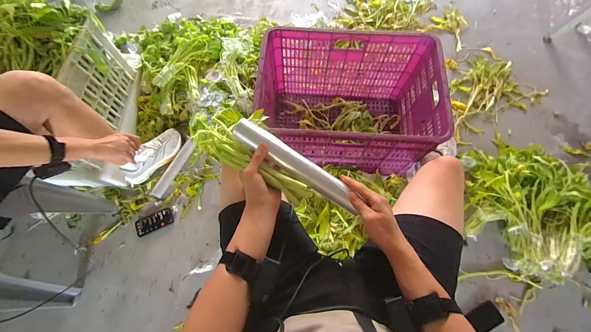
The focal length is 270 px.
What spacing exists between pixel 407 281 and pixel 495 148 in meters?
1.04

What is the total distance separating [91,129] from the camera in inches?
32.72

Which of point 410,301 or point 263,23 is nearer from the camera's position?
point 410,301

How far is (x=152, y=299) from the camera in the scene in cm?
99.7

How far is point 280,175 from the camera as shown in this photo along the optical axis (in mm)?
525

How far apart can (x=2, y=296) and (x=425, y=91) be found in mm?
1528

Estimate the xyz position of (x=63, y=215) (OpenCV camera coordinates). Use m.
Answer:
(-0.965, 0.207, 1.108)

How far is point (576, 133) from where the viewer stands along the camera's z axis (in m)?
1.21

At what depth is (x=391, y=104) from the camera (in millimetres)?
1240

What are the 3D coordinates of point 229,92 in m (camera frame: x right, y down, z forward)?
(-0.317, -0.350, 1.269)

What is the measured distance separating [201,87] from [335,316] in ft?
3.65

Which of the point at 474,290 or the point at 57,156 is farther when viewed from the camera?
the point at 474,290

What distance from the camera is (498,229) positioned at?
105.2cm

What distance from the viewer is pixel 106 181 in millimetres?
1093

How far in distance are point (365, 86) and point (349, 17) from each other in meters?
0.50

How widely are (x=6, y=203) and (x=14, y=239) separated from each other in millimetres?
611

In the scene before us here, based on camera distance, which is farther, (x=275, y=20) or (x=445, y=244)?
(x=275, y=20)

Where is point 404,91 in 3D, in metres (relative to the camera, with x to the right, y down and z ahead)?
(0.471, -0.325, 1.149)

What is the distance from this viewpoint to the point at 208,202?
112.2cm

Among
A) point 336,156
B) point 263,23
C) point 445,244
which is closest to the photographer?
point 445,244

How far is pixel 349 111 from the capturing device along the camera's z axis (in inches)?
47.96

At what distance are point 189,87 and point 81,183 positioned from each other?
0.58 metres

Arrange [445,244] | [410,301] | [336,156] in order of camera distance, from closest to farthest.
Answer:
[410,301]
[445,244]
[336,156]
